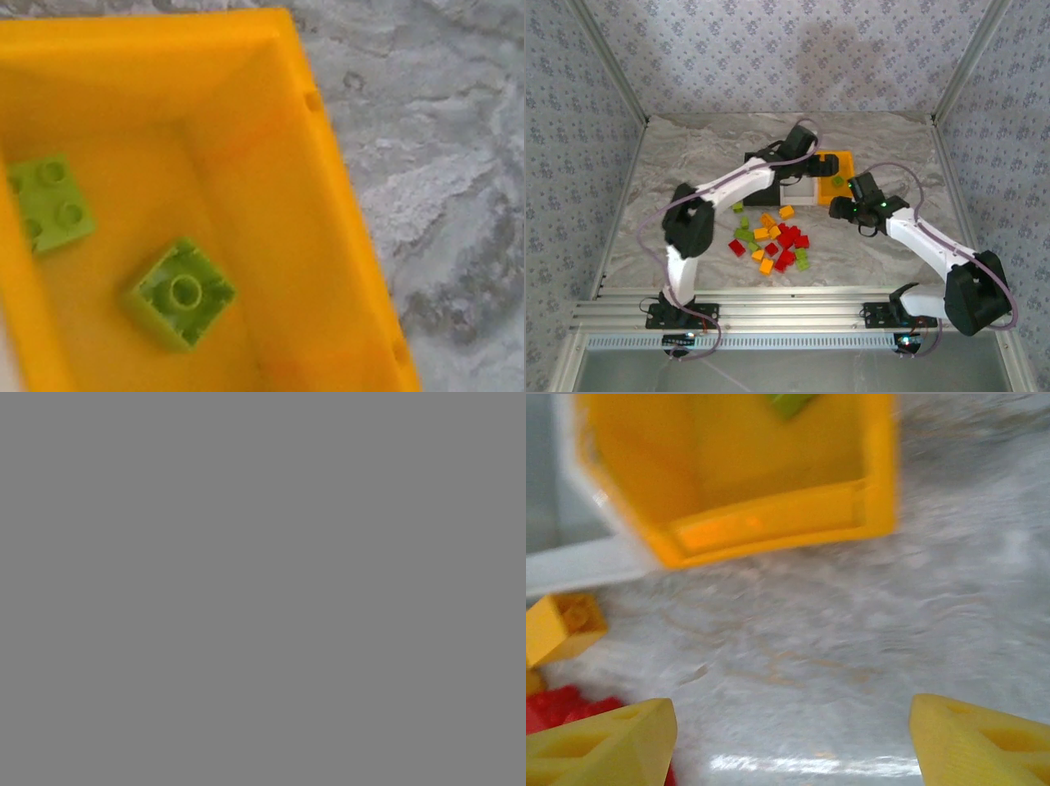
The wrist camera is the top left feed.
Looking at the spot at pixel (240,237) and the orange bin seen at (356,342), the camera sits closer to the orange bin seen at (356,342).
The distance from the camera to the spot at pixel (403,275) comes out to 32.6 cm.
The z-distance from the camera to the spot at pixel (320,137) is 21.5 cm.
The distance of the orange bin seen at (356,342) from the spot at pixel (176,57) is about 11.2 cm.
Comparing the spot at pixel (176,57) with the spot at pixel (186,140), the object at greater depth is the spot at pixel (186,140).
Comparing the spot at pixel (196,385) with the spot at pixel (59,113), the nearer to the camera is the spot at pixel (59,113).
